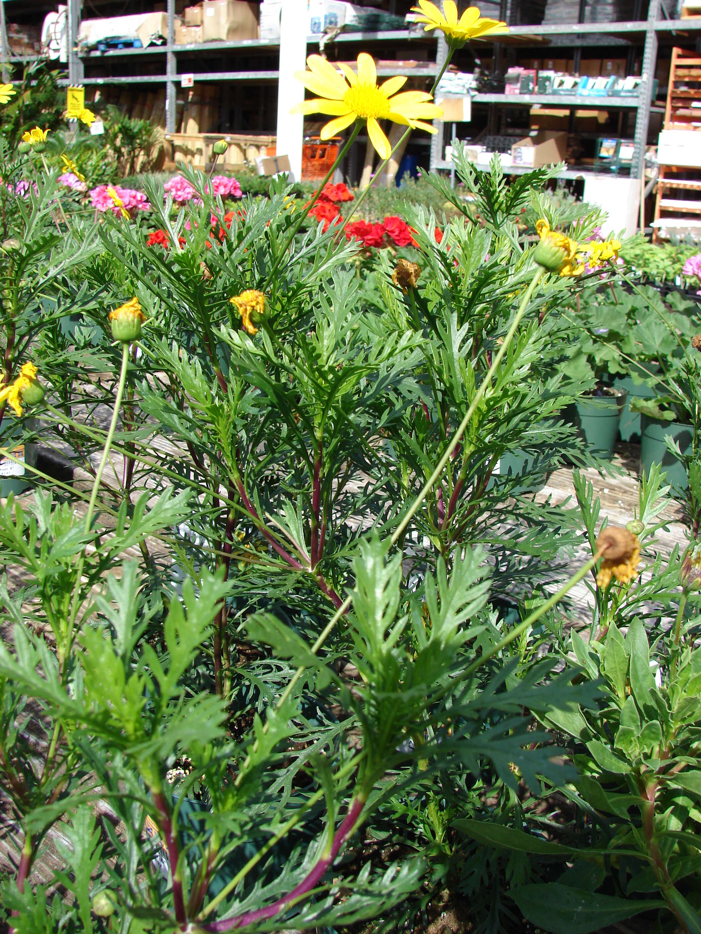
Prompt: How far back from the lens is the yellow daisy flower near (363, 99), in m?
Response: 0.521

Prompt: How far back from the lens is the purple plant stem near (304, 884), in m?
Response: 0.461

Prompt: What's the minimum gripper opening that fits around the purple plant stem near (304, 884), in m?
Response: 0.005

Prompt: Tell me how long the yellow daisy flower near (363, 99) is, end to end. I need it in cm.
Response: 6.9

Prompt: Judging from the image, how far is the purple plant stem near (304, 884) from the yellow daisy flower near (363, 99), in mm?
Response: 345

